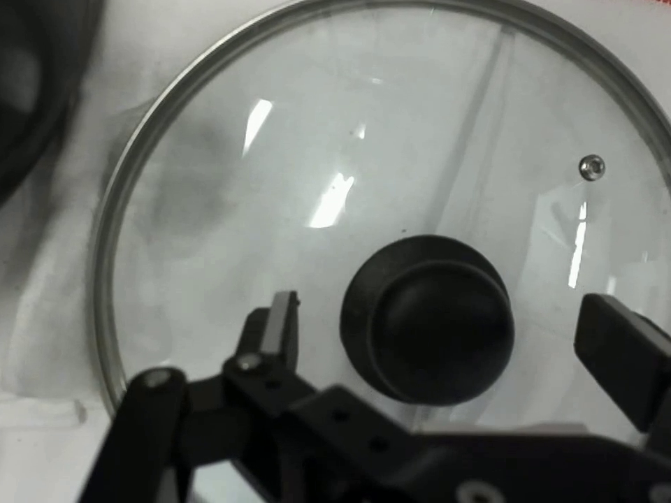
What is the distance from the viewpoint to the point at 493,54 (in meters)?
0.205

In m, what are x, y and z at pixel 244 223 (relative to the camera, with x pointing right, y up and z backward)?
(-0.036, 0.011, -0.205)

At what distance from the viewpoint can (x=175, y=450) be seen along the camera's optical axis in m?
0.091

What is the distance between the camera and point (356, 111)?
0.204 meters

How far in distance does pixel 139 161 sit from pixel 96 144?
0.018 m

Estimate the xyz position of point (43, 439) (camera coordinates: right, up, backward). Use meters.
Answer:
(-0.118, -0.077, -0.209)

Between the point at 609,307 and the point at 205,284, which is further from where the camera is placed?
the point at 205,284

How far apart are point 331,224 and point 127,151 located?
8.2 centimetres

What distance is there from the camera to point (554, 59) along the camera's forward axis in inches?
8.15

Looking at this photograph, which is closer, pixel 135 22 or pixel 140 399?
pixel 140 399

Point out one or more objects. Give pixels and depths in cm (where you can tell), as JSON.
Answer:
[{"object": "black knob", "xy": [444, 335], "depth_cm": 17.2}, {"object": "glass lid", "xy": [408, 196]}]

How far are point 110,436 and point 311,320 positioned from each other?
0.397 ft

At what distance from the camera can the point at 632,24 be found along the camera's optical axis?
208 millimetres

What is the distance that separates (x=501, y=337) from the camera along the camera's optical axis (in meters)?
0.175

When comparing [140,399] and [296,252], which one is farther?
[296,252]

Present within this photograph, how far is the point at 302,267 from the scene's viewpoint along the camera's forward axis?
0.681ft

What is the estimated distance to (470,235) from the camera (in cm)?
21.0

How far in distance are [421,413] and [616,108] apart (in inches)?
5.82
